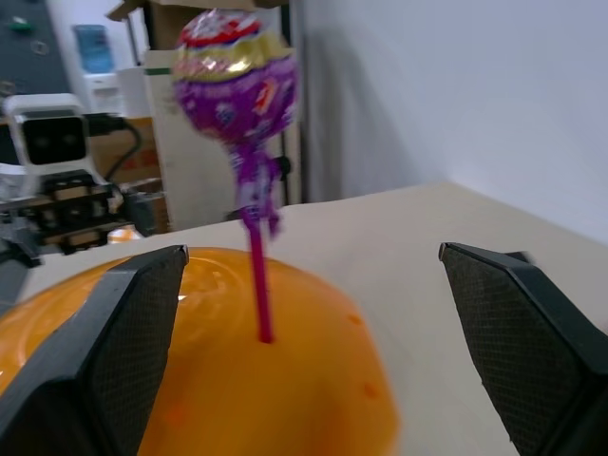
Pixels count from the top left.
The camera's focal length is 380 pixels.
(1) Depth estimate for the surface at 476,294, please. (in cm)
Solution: approx. 8.5 cm
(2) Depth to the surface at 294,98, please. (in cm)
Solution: approx. 10.6 cm
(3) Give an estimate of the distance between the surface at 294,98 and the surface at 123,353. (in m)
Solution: approx. 0.078 m
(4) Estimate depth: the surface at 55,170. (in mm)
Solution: approx. 282 mm
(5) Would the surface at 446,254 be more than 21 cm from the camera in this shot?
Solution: no
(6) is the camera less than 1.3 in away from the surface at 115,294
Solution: no
